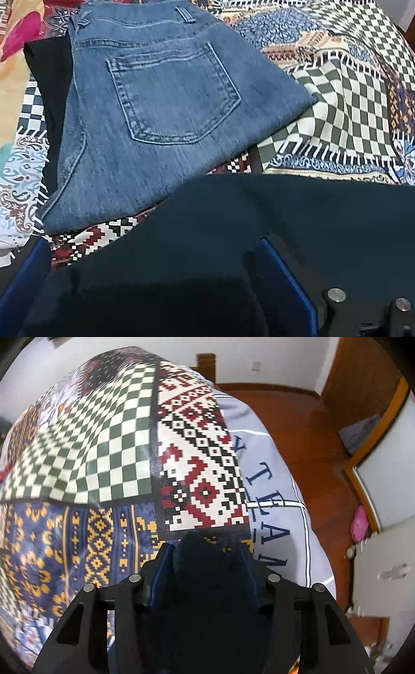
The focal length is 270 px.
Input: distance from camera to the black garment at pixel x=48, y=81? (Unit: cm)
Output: Measured from the camera, the black garment at pixel x=48, y=81 is 27.8 centimetres away.
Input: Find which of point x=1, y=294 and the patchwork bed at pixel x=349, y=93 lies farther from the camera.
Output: Of the pair point x=1, y=294 and the patchwork bed at pixel x=349, y=93, the one farther out is the patchwork bed at pixel x=349, y=93.
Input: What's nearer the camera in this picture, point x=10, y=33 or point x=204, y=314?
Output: Between point x=10, y=33 and point x=204, y=314, the one that comes first in depth is point x=204, y=314.
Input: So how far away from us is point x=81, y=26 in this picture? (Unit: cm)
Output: Point x=81, y=26 is at a depth of 26.8 centimetres.
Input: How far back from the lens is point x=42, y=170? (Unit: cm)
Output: The distance between the lens and point x=42, y=170 is 23.0 centimetres.
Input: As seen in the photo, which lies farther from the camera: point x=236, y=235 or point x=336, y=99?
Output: Of point x=236, y=235 and point x=336, y=99, the one sitting further away is point x=336, y=99.
